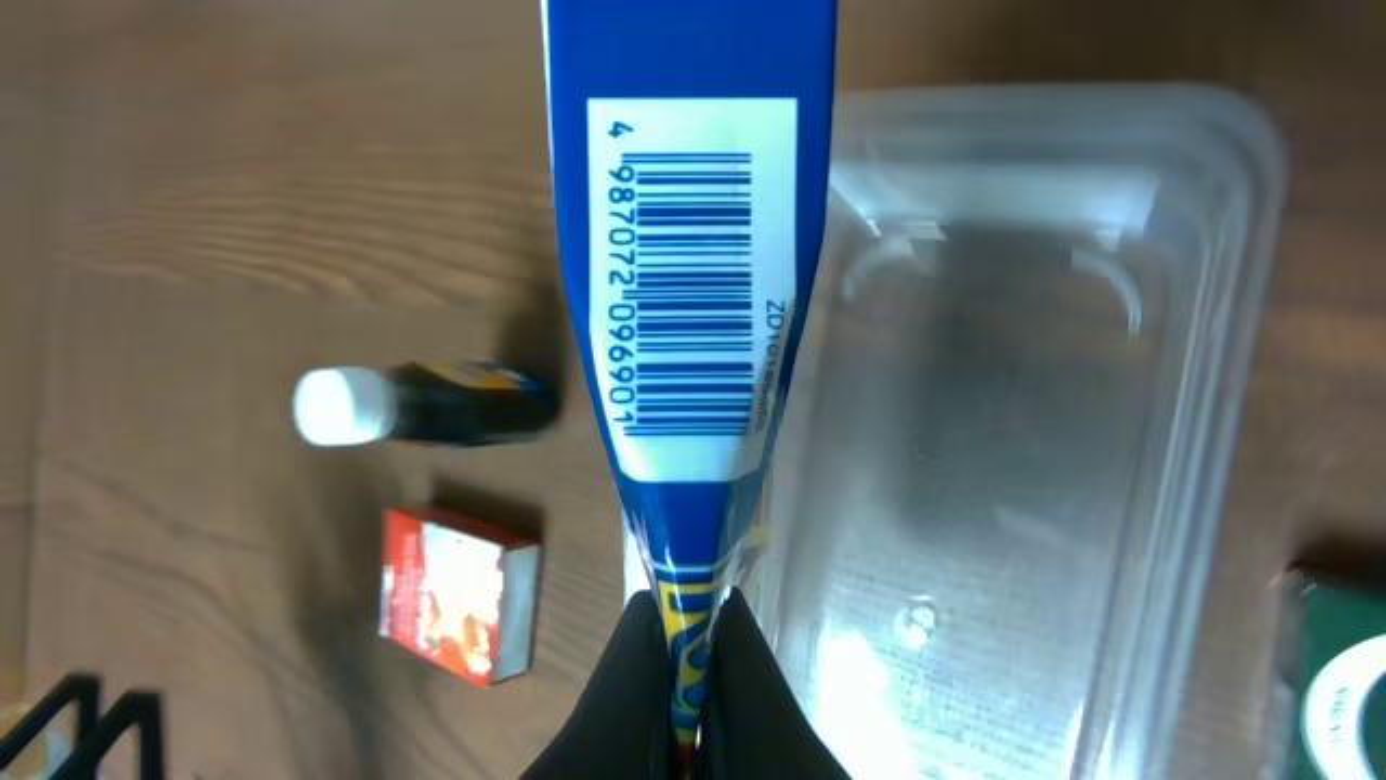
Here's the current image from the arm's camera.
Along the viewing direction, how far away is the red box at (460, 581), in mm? 346
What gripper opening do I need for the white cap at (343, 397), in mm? 39
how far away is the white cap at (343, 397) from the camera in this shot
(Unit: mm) 262
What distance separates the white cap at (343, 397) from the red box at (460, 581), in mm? 125
